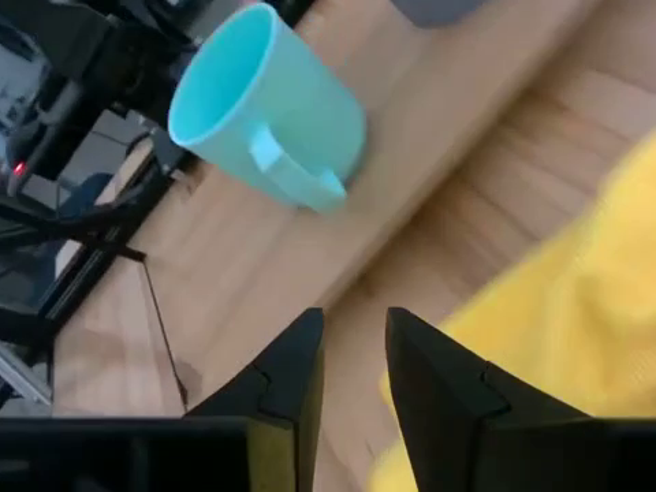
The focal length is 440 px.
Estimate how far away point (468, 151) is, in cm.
27.4
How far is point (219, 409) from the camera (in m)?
0.06
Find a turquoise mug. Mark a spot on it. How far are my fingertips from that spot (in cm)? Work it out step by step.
Where the fingertips would meet: at (366, 324), depth ≈ 10.9 cm
Turquoise mug: at (261, 111), depth ≈ 20.8 cm
Ahead = object depth − fingertip depth = 20.8 − 10.9 = 9.9 cm
Right of the fingertips ≈ -3.9 cm
Down from the fingertips ≈ -8.3 cm
Distance = √(ahead² + right² + down²) = √(9.9² + (-3.9)² + (-8.3)²) = 13.5 cm
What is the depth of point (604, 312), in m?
0.15
